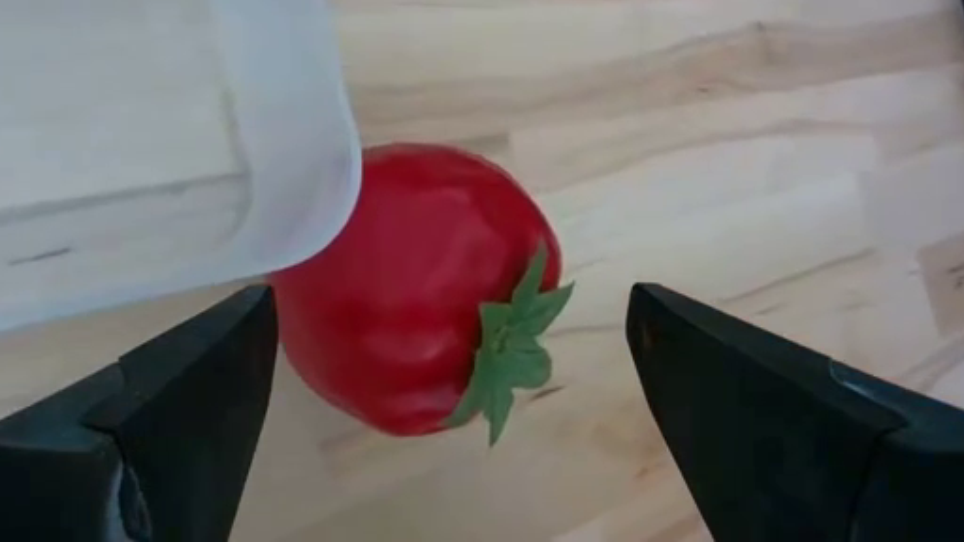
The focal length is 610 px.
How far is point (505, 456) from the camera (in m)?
0.19
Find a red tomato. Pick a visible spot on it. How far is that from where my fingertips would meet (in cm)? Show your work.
Where the fingertips would meet: at (454, 317), depth ≈ 11.0 cm
Red tomato: at (420, 288), depth ≈ 11.8 cm
Ahead = object depth − fingertip depth = 11.8 − 11.0 = 0.8 cm
Right of the fingertips ≈ -0.6 cm
Down from the fingertips ≈ -0.4 cm
Total distance = √(ahead² + right² + down²) = √(0.8² + (-0.6)² + (-0.4)²) = 1.1 cm
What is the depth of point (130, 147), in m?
0.16
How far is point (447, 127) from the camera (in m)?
0.20
